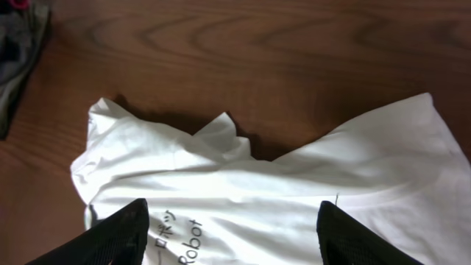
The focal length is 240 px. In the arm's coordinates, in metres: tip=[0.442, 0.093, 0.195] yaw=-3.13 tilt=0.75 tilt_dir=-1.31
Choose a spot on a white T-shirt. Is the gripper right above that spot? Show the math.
White T-shirt: at (294, 184)
Spot straight below the gripper: (269, 210)
Offset right in the picture ≈ 0.027 m
Offset up in the picture ≈ 0.026 m
Picture right, in the arm's axes = (cos(yaw), sin(yaw)) = (cos(-3.13), sin(-3.13)) = (-1.000, -0.012)
Picture up, in the arm's axes = (-sin(yaw), cos(yaw)) = (0.012, -1.000)
Move = offset right × picture right + offset up × picture up = 0.027 × (-1.000, -0.012) + 0.026 × (0.012, -1.000) = (-0.027, -0.026) m
Goal = tip + move = (0.442, 0.093) + (-0.027, -0.026) = (0.415, 0.067) m
Length of the move = √((-0.027)² + (-0.026)²) = 0.037 m
Lined up (within 0.02 m)? 0.037 ≥ 0.02, so no
